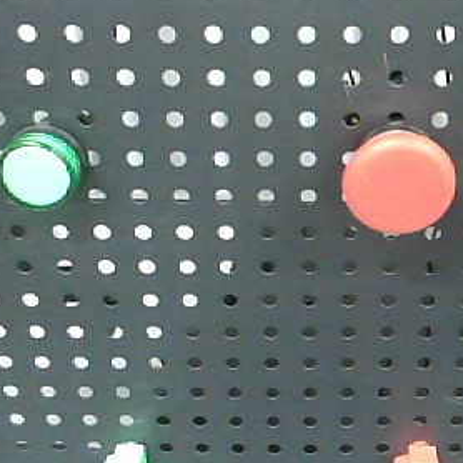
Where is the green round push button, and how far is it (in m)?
(35, 169), 0.287 m
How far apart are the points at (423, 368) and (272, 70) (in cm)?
14.3
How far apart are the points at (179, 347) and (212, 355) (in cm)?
1.4
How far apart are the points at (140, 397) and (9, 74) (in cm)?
14.9
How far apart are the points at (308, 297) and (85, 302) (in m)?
0.090
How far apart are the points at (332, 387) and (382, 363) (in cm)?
2.4
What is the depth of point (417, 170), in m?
0.274
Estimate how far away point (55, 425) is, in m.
0.361
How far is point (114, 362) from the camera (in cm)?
34.1
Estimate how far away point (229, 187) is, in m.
0.305
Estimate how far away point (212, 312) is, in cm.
32.9
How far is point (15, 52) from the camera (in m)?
0.283
